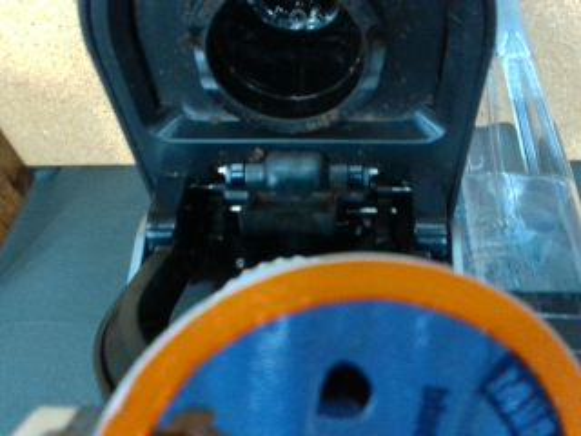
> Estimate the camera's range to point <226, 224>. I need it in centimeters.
It's about 22 centimeters away.
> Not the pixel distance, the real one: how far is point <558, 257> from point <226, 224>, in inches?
They're about 6 inches apart.
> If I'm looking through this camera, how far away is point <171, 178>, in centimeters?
I'd estimate 21 centimeters.
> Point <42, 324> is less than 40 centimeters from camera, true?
no
